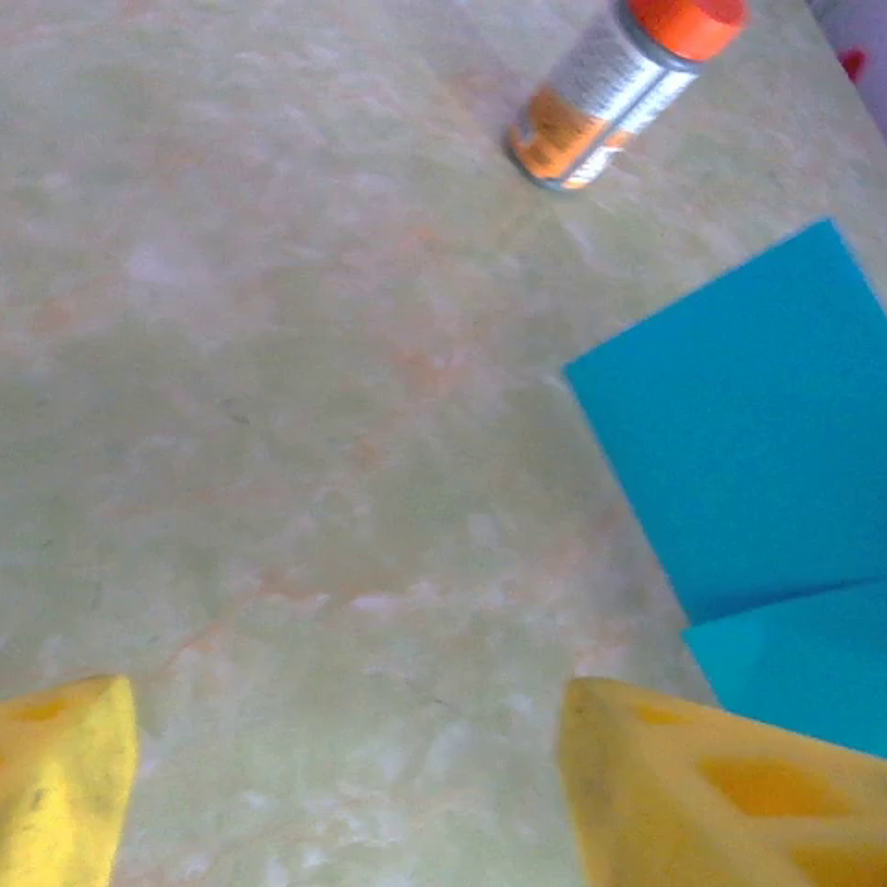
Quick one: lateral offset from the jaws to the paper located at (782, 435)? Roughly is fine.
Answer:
14 centimeters right
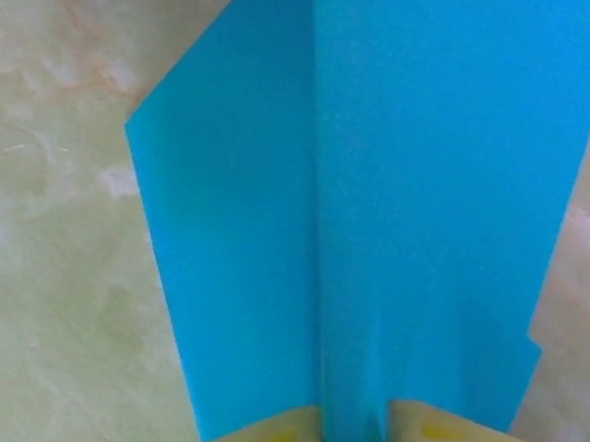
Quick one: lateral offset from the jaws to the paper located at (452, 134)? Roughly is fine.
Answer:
2 centimeters right
